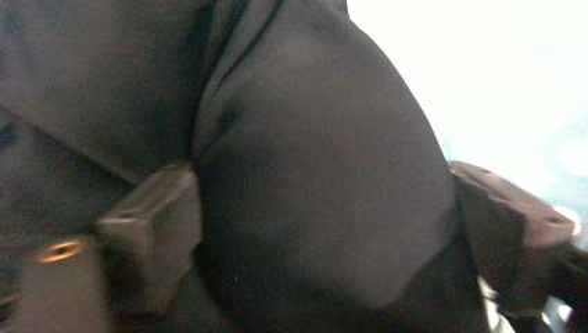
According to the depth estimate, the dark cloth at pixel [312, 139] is 94mm from the camera.
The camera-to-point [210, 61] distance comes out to 120mm.
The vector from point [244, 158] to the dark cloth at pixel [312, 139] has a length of 23mm.
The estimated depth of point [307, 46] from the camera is 106mm.
